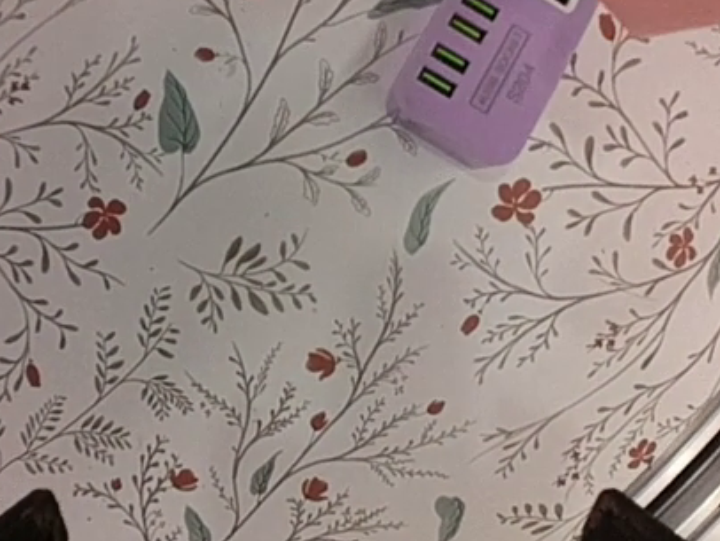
Between point x=183, y=176 and point x=534, y=64, the more distant from the lens is point x=183, y=176.
As the crow flies, point x=607, y=54 to point x=559, y=224 is seventy-two millimetres.
Taking depth into account, point x=82, y=68 and point x=497, y=384 are two hundred twelve millimetres apart.
